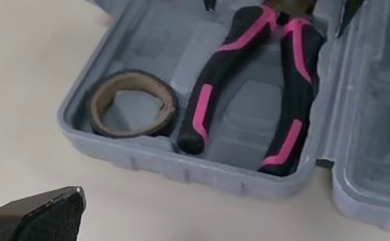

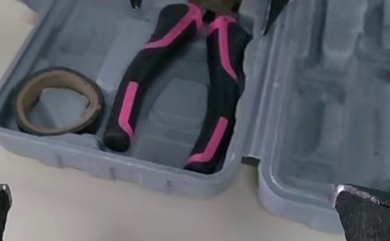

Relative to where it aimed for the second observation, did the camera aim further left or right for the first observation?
left
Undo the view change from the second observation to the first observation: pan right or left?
right
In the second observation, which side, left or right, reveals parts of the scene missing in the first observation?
right
